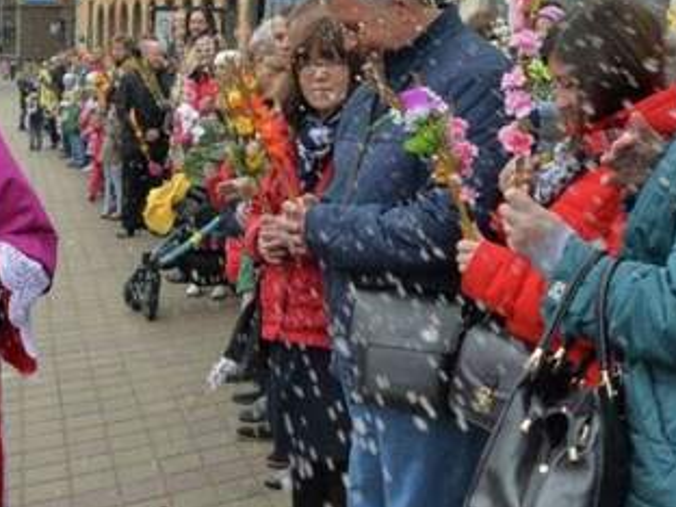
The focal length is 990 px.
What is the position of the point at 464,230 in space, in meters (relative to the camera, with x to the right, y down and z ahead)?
(0.33, -0.06, 2.56)

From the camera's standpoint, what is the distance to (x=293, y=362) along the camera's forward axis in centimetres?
370

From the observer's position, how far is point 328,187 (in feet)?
11.3

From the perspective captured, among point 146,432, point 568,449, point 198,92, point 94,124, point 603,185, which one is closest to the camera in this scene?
point 568,449

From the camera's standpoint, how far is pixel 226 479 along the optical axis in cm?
493

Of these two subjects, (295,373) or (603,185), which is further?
(295,373)

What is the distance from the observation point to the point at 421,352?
8.68ft

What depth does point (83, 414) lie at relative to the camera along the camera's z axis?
5.87 metres

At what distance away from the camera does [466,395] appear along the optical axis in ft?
8.06

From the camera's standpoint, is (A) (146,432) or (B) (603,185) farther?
(A) (146,432)

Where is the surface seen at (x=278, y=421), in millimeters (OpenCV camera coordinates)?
(-237, 670, 3953)

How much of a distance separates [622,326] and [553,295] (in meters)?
0.18

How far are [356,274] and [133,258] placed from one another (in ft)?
26.0

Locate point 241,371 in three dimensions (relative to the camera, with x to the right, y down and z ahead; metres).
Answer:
(-0.54, 0.66, 5.58)

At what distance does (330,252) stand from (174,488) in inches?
92.4

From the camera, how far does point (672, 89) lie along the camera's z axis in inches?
83.3

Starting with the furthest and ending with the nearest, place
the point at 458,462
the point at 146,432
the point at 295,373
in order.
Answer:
the point at 146,432 > the point at 295,373 > the point at 458,462

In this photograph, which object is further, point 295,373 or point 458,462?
point 295,373

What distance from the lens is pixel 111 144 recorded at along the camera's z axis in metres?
12.2

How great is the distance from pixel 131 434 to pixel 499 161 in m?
3.45

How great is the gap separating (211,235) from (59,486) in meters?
2.80

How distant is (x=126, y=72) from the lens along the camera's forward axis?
10.8 m

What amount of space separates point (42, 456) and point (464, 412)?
3.35m
